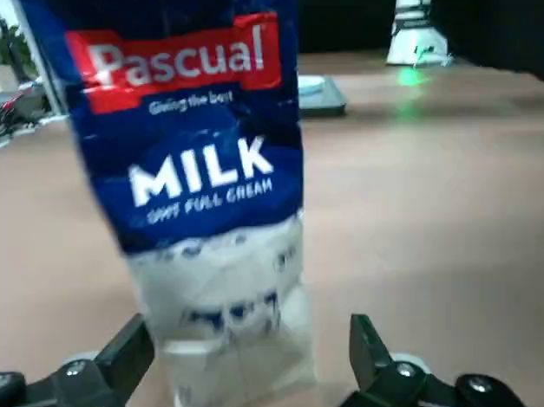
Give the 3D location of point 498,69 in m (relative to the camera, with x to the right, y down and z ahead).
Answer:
(0.657, -0.389, 0.976)

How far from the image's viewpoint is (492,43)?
100.7 centimetres

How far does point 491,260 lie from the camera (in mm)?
258

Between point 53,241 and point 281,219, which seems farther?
point 53,241

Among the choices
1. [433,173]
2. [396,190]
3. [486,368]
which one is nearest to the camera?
[486,368]

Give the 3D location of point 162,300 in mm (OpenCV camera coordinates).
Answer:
(-40, 36, 123)

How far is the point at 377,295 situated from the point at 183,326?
0.15m

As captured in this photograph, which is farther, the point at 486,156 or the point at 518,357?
the point at 486,156

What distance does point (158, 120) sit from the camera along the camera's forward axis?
103 mm

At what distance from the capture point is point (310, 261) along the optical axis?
27.2cm

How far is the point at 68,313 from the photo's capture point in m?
0.24

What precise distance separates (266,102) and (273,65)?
12 mm

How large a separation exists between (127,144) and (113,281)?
199 millimetres

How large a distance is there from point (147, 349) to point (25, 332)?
0.15 metres

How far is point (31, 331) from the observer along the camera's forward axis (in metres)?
0.22

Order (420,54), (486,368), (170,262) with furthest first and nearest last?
1. (420,54)
2. (486,368)
3. (170,262)

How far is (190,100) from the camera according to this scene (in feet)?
0.34

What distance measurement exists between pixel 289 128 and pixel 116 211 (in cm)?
6.3

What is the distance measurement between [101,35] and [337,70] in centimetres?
116.9

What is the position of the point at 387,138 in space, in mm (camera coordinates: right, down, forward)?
(177, -99, 517)

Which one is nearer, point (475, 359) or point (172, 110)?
point (172, 110)

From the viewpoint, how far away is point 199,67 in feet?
0.33

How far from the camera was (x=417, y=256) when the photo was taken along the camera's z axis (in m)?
0.27
